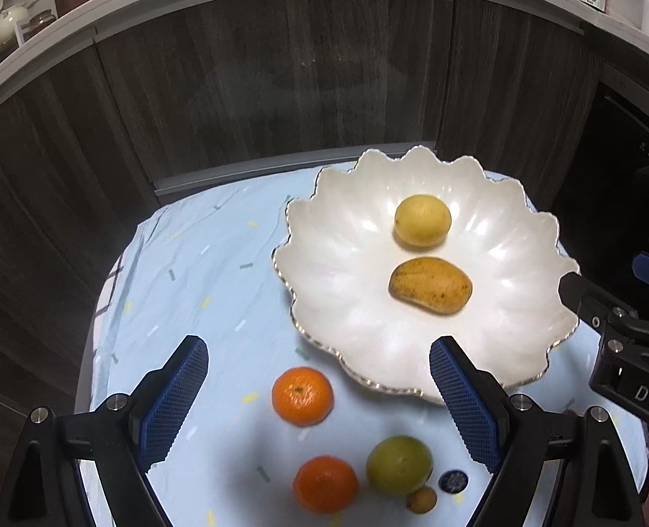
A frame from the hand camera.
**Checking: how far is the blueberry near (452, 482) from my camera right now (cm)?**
17.7 cm

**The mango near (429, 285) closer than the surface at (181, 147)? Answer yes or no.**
yes

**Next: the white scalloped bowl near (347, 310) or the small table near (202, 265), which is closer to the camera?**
the white scalloped bowl

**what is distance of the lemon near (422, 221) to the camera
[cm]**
29.1 cm

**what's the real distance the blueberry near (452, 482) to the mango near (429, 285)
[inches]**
6.7 in

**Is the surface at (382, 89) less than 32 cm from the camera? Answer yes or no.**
no

